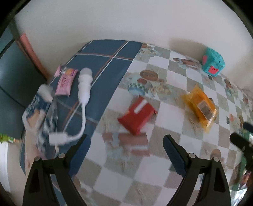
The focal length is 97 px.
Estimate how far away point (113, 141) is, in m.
0.190
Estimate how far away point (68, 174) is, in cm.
5.0
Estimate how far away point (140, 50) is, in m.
0.316
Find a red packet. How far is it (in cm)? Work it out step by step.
Pixel: (137, 118)
Endpoints: (129, 107), (146, 123)
Span in pixels = √((146 - 129)² + (123 - 107)²) = 23 px
Physical span ≈ 4.5 cm
Distance = focal length · physical span / span in pixels = 97 · 4.5 / 23 = 19.0 cm
